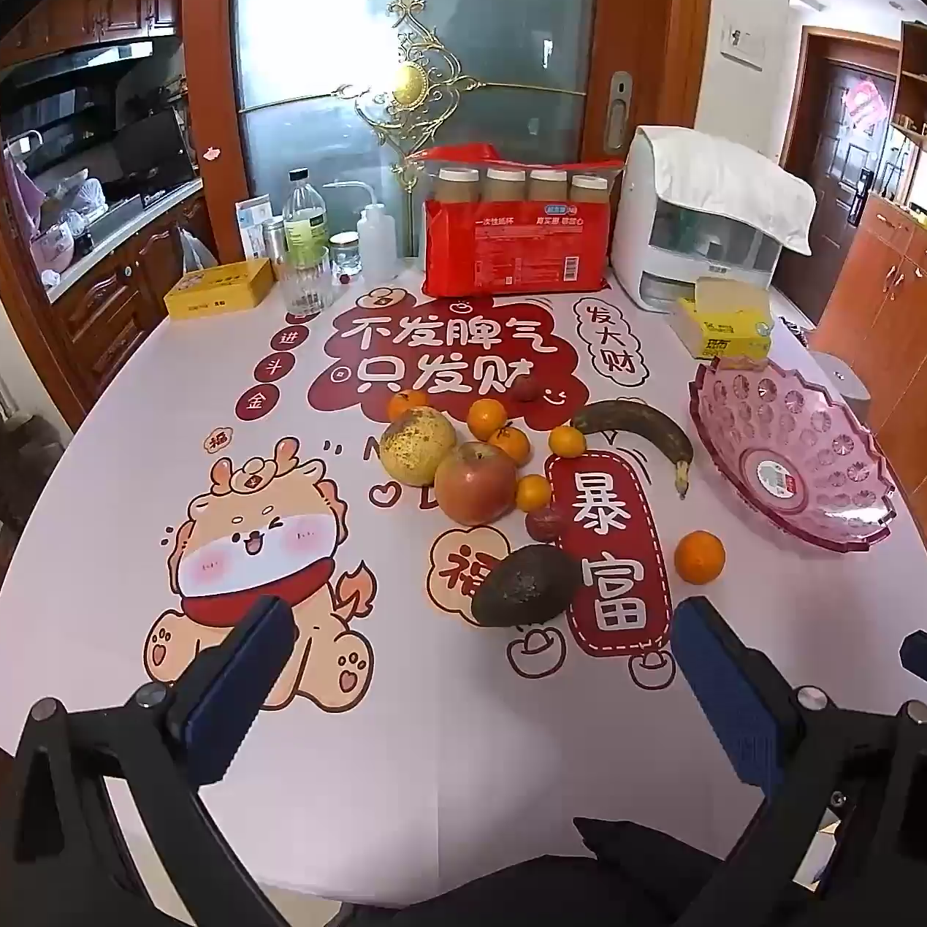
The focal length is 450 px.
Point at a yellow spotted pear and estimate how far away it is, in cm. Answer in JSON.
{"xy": [418, 445], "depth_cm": 37.5}
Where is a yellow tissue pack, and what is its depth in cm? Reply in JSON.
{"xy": [725, 321], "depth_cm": 54.3}
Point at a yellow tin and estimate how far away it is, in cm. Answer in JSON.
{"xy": [218, 288], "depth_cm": 59.8}
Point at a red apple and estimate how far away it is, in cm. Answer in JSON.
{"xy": [475, 483], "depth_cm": 35.3}
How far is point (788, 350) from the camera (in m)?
0.62
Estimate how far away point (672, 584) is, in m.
0.35
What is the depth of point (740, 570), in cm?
35.9
